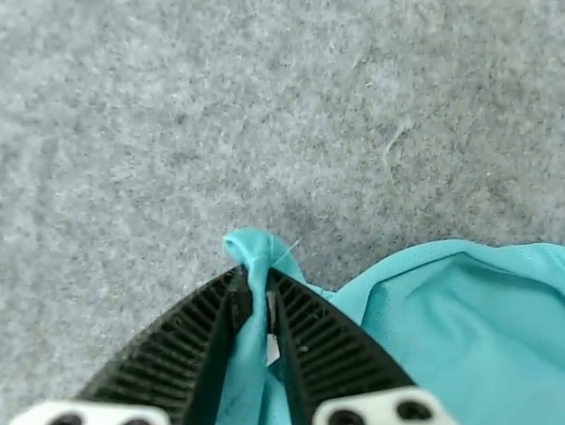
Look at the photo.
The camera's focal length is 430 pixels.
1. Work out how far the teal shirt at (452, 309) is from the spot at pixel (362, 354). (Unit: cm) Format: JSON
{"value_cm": 6.6}
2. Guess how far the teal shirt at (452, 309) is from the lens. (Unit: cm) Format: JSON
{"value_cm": 14.5}
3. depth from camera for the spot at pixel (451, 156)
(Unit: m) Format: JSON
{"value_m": 0.155}
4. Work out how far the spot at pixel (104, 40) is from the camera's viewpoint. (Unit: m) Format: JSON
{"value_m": 0.143}
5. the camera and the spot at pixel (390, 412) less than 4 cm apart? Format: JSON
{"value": false}
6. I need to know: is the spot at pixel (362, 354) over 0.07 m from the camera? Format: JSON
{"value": true}
